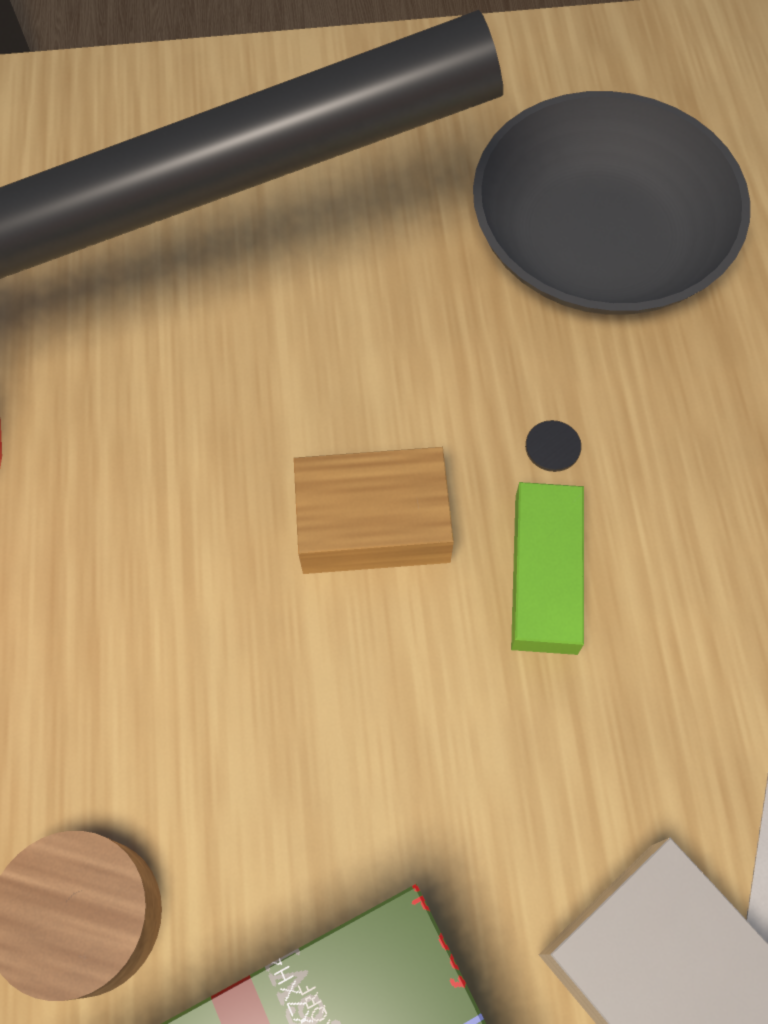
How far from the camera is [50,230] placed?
0.269 metres

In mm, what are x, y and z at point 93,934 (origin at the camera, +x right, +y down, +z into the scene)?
(-77, 111, 271)

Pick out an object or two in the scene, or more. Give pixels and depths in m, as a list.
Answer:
- block [548,569]: 0.321 m
- cylinder [76,916]: 0.273 m

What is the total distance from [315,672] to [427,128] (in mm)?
223

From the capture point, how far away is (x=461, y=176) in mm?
399

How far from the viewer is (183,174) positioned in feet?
0.871

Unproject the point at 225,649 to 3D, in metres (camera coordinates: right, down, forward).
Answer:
(-0.050, 0.043, 0.324)

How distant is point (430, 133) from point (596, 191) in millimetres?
70

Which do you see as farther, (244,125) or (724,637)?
(724,637)

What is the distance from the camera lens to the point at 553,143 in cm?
38.9

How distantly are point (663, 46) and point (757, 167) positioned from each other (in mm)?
70

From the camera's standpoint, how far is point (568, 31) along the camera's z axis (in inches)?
16.87

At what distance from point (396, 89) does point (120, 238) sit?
163 mm

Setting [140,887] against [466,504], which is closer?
[140,887]

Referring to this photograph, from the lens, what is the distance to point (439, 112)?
268 mm

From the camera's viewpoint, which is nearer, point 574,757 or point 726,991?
point 726,991

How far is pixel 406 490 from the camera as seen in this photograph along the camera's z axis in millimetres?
324

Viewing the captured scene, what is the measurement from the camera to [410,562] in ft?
1.088
